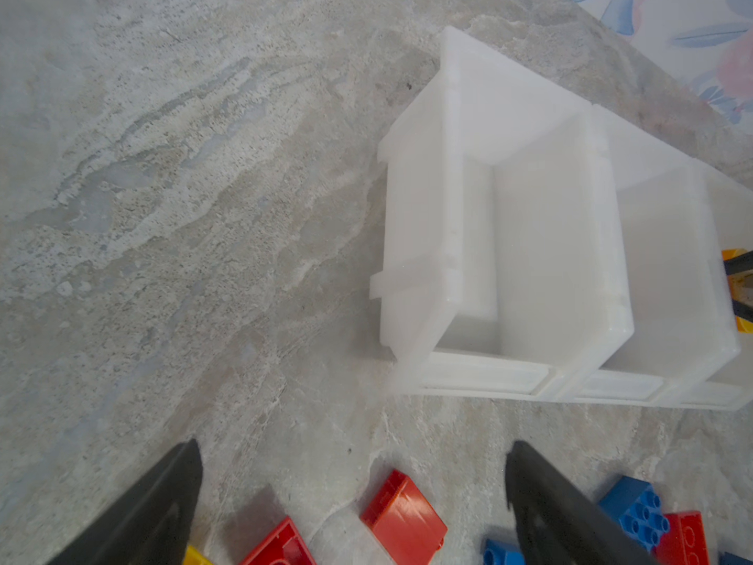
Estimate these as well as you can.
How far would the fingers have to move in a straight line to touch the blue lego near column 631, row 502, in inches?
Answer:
11 in
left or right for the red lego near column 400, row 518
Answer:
Right
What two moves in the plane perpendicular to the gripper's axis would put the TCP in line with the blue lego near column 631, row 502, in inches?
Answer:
Right 8 in; down 7 in
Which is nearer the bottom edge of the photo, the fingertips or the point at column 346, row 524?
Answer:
The point at column 346, row 524
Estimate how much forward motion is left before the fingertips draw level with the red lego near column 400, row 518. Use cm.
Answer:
5 cm
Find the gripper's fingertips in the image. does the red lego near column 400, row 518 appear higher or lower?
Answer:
Lower
